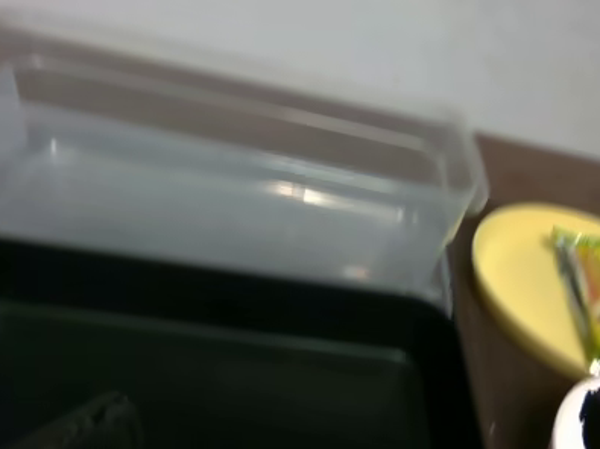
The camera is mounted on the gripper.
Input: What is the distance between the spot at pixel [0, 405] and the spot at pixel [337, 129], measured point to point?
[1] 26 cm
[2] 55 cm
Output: 1
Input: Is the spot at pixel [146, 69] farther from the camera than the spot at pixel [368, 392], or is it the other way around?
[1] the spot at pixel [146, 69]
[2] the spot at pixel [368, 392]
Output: 1
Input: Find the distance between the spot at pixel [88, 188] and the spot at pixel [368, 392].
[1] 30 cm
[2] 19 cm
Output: 2
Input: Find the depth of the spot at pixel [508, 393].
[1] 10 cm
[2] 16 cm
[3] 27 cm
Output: 3
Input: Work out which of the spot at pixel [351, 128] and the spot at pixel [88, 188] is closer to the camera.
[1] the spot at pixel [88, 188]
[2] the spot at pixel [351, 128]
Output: 1
